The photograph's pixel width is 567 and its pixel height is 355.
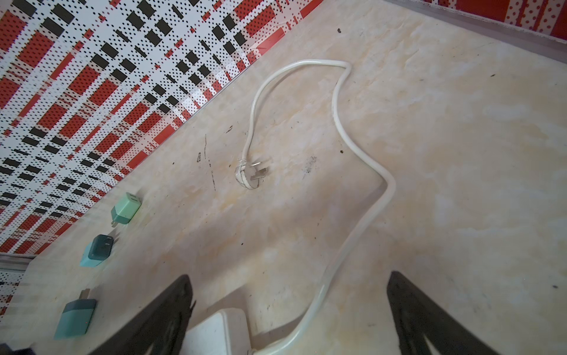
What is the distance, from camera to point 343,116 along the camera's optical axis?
0.760 ft

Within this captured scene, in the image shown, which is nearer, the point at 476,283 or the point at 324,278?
the point at 476,283

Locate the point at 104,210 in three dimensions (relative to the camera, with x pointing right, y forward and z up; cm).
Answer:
(-45.5, 49.1, -8.7)

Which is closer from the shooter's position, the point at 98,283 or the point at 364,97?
the point at 364,97

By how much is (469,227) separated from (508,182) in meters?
0.038

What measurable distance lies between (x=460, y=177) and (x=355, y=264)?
0.327 ft

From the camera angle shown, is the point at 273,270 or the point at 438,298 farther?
the point at 273,270

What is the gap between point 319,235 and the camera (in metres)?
0.184

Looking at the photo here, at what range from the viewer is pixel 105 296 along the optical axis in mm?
321

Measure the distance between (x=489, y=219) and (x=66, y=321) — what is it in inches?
20.73

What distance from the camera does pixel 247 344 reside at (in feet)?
0.541

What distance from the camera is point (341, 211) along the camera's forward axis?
0.600ft

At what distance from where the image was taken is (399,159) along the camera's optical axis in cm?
17.7

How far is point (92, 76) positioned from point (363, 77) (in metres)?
0.530

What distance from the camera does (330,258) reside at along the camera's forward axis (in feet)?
0.557

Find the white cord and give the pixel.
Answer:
[337,122]

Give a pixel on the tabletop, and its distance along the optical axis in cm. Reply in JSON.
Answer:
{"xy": [460, 184], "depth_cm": 14.6}

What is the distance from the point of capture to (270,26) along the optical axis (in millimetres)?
435

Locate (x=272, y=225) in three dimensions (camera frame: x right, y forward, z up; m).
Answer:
(-0.015, 0.215, -0.054)
